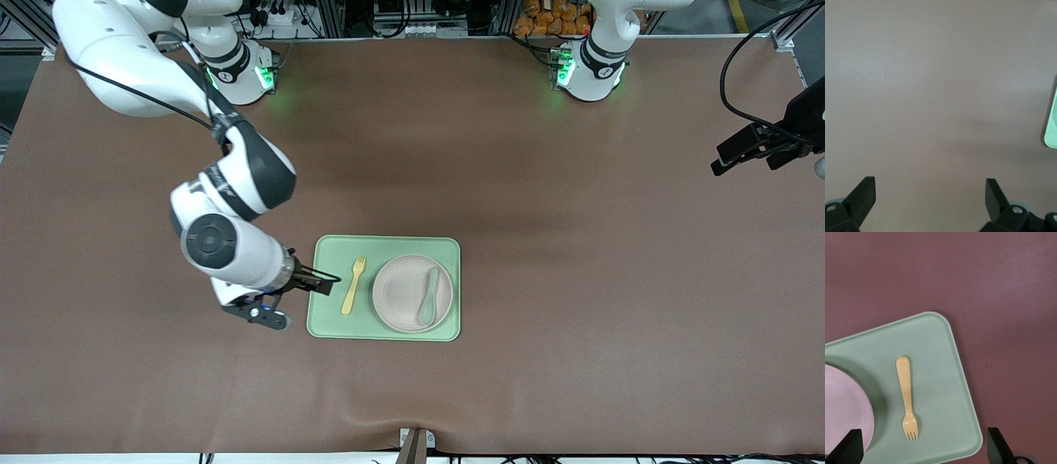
Query: Give me the range from the camera to the tray at x=932, y=347. Tell me briefly.
Result: 352 millimetres from the camera.
Query: What's the camera depth reading for the spot at pixel x=865, y=448? Tell me briefly.
Result: Maybe 365 millimetres.
Query: How far does the plate at x=828, y=402 lie from the point of view of this shot? Tell me briefly.
Result: Close to 369 millimetres.
